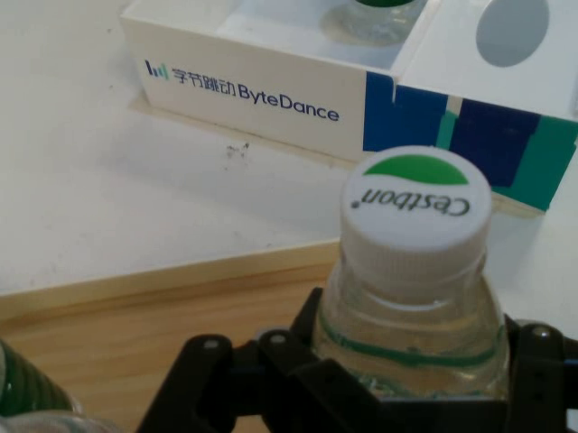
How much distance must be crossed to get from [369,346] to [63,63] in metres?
0.436

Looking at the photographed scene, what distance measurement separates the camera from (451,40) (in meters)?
0.337

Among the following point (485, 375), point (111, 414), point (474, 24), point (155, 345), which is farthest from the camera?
point (474, 24)

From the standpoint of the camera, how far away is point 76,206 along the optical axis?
0.380 metres

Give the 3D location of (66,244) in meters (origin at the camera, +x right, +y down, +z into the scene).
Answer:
(-0.146, 0.018, 0.360)

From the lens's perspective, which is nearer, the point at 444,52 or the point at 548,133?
the point at 548,133

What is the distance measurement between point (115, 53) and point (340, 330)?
414mm

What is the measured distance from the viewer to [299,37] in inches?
18.70

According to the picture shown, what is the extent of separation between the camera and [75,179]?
1.296ft

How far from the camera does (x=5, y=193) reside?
0.392 metres

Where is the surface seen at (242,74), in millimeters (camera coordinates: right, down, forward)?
(-32, -95, 365)

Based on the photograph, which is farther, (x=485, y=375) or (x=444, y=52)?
(x=444, y=52)

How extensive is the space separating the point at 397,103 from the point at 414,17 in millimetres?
153

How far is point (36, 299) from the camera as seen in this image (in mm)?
319

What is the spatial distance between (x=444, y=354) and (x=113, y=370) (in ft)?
0.711

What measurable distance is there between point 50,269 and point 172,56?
0.164 metres

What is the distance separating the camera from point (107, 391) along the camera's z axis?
29.4 centimetres

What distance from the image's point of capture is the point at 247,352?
0.468 feet

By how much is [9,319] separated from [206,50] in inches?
8.14

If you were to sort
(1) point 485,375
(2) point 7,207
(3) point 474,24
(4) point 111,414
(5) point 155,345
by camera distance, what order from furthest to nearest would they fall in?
(2) point 7,207
(3) point 474,24
(5) point 155,345
(4) point 111,414
(1) point 485,375

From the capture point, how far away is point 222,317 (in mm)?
315

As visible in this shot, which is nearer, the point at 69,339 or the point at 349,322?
the point at 349,322

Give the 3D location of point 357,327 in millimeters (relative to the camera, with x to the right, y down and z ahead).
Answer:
(18, 30, 145)
